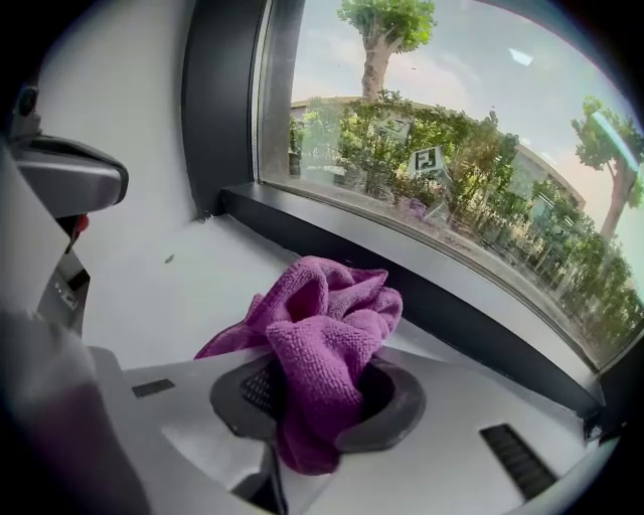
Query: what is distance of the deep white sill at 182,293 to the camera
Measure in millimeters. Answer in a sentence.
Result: The distance between the lens and the deep white sill at 182,293 is 129 mm.
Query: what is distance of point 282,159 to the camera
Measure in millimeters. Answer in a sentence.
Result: The distance between the lens and point 282,159 is 248 mm.
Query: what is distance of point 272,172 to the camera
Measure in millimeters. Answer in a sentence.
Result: The distance between the lens and point 272,172 is 273 mm.
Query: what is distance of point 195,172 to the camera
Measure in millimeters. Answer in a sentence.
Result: The distance between the lens and point 195,172 is 186 mm.
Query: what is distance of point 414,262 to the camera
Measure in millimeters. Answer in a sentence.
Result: The distance between the lens and point 414,262 is 125 mm.
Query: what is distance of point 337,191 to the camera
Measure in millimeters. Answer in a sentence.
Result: The distance between the lens and point 337,191 is 218 mm.
